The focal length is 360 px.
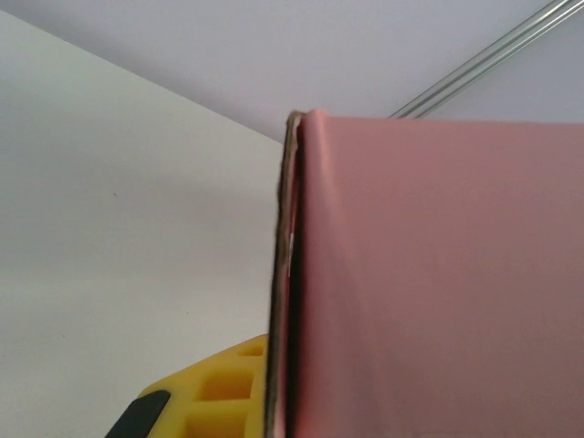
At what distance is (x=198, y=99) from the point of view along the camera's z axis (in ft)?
1.681

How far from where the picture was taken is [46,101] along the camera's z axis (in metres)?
0.295

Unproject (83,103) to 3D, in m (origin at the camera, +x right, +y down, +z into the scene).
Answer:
(-0.189, -0.106, 0.327)

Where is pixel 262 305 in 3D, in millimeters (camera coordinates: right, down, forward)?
(-28, 90, 374)

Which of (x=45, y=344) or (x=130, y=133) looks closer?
(x=45, y=344)

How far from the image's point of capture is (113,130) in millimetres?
340

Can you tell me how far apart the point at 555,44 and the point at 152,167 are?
28.16 inches

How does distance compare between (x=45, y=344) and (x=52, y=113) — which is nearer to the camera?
(x=45, y=344)

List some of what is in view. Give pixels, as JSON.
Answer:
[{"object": "card", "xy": [438, 274]}]

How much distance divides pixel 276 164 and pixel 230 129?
0.339 ft

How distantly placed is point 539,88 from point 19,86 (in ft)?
2.513

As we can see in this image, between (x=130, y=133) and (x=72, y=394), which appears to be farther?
(x=130, y=133)

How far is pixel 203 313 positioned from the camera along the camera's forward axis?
1.004 ft

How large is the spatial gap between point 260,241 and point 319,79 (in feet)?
0.988

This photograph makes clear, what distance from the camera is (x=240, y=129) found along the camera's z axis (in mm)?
568

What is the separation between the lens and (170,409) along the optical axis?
58 millimetres

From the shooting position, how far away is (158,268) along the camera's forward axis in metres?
0.294

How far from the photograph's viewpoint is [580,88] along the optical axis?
604mm
